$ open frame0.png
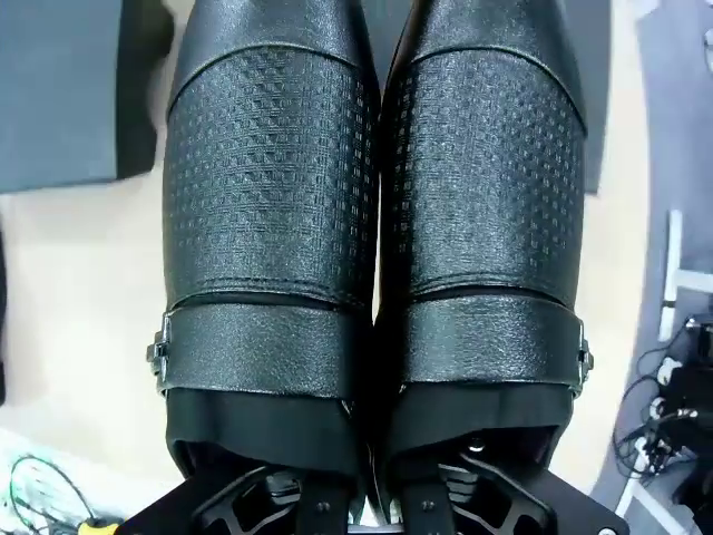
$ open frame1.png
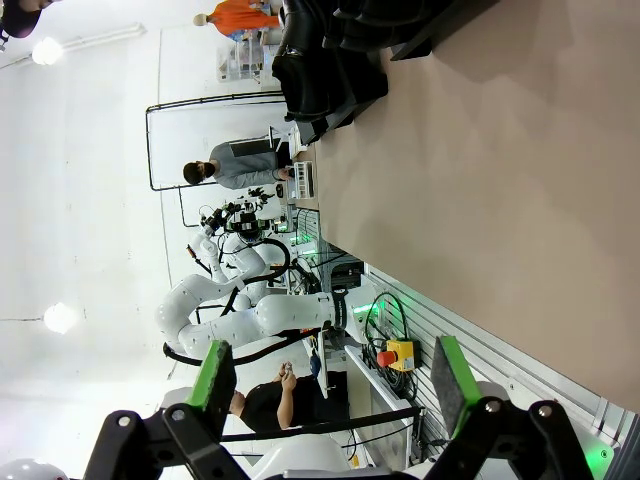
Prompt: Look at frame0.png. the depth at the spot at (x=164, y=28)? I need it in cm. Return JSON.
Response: {"value_cm": 30.3}

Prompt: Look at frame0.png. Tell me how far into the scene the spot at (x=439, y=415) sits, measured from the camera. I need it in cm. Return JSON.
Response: {"value_cm": 8.9}

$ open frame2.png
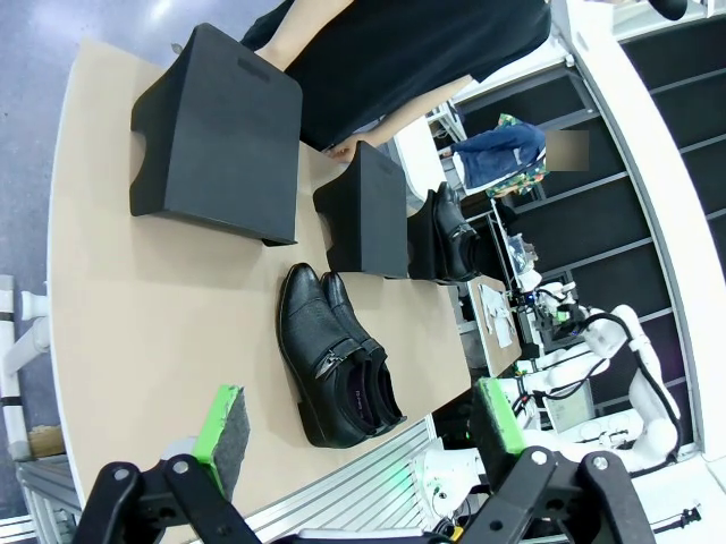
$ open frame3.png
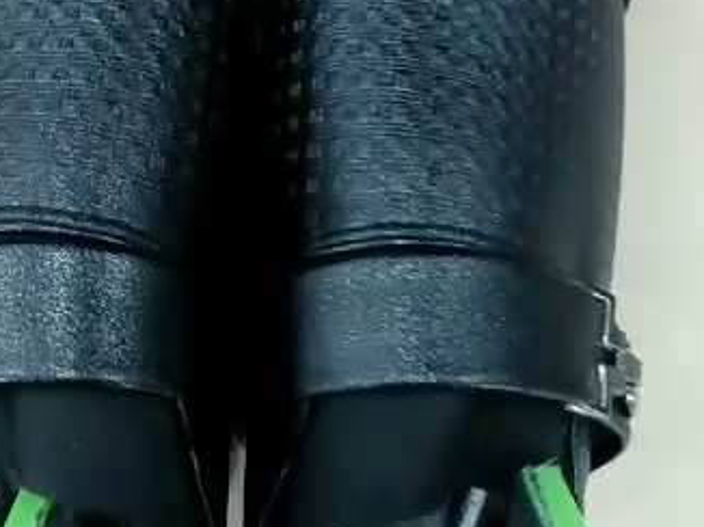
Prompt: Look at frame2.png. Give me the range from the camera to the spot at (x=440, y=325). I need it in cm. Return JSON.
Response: {"value_cm": 117.1}

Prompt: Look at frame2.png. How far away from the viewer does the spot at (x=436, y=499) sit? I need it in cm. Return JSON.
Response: {"value_cm": 102.9}

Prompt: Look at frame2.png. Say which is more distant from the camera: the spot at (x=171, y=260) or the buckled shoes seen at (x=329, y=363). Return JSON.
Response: {"value": "buckled shoes seen at (x=329, y=363)"}

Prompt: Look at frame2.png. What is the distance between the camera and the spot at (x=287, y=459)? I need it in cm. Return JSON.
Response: {"value_cm": 49.1}

